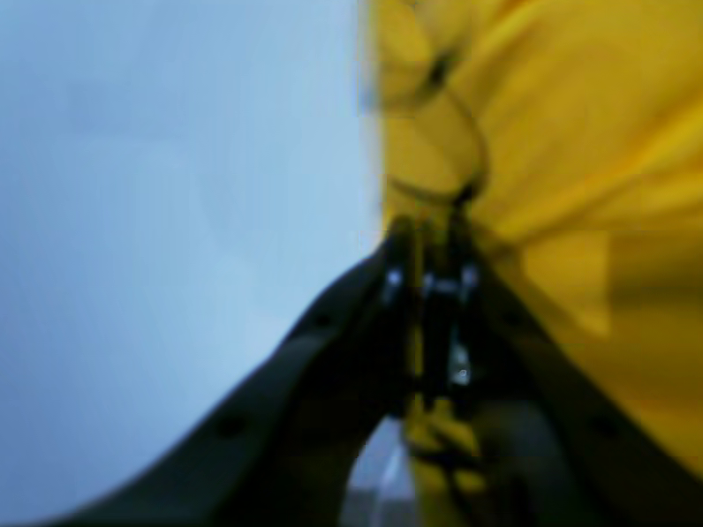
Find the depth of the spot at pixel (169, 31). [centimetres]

13.8 cm

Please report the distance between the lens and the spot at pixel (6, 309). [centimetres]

14.7 cm

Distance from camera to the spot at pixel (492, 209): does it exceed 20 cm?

No

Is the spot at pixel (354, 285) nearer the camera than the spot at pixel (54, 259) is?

Yes

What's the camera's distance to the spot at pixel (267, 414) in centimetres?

6.6 cm

